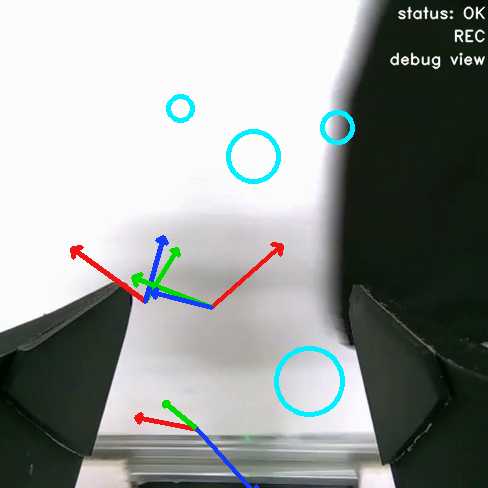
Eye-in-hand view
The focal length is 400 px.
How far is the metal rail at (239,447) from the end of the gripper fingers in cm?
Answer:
25.6 centimetres
